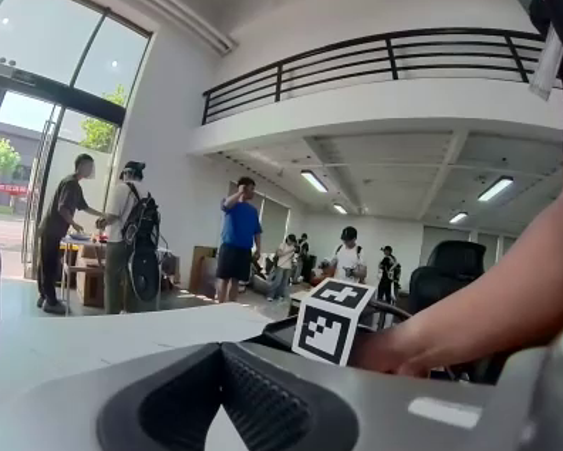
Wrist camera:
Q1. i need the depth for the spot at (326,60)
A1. Its depth is about 262.6cm.

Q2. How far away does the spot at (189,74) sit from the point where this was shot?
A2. I'd say 332.3cm.

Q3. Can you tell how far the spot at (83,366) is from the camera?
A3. 20.8cm from the camera.

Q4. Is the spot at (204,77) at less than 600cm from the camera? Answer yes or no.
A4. Yes.

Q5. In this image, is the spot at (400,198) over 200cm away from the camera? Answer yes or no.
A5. Yes.

